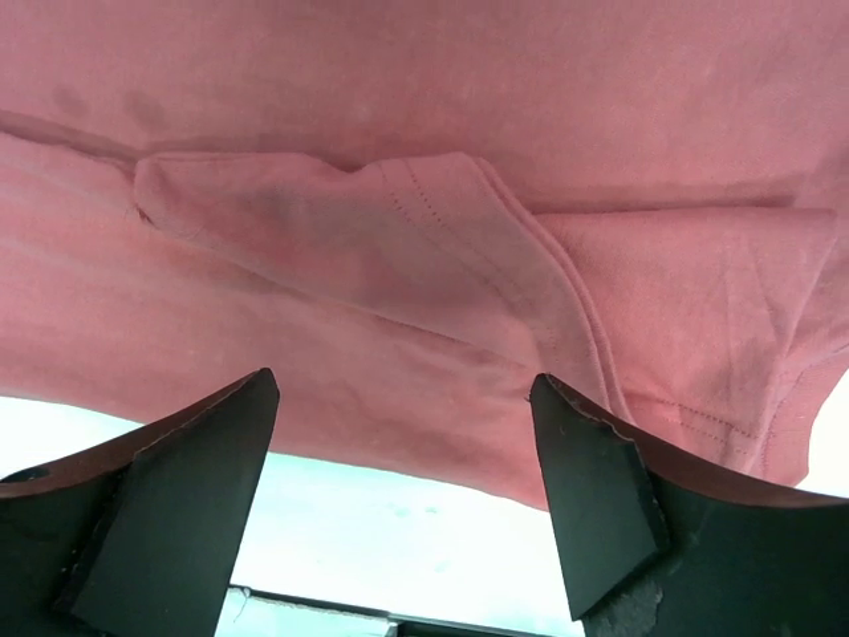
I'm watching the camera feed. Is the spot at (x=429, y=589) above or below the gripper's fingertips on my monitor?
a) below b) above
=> a
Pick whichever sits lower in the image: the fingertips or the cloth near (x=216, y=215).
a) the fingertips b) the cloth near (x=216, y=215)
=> a
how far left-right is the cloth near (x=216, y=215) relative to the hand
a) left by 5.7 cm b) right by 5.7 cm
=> a
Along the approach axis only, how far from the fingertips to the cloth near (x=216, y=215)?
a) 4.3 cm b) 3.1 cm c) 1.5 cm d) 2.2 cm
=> a
